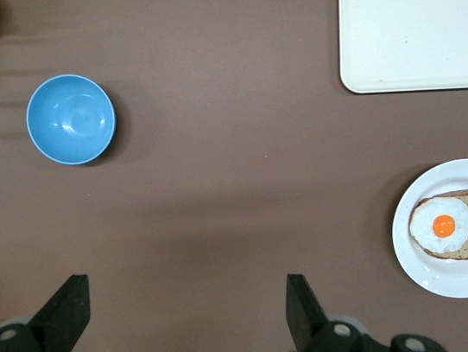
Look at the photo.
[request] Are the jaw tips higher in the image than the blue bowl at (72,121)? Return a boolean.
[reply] false
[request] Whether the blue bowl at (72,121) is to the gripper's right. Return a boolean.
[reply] false
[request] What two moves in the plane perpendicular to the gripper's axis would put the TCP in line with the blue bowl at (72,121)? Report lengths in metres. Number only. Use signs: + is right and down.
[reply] [-0.214, -0.083]
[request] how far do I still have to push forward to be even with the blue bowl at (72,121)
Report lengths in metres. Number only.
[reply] 0.384
